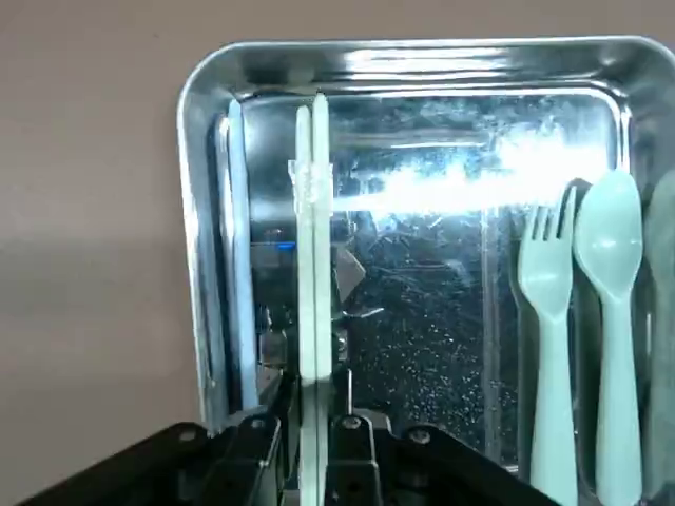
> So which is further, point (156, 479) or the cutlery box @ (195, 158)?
I think the cutlery box @ (195, 158).
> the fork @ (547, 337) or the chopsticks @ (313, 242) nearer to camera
Pretty sure it's the chopsticks.
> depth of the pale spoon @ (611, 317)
That's 18.4 cm.
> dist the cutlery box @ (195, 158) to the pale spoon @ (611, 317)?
Best guess: 19.3 cm.
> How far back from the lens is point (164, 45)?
Somewhere near 16.8 cm.
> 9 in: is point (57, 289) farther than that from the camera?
No.
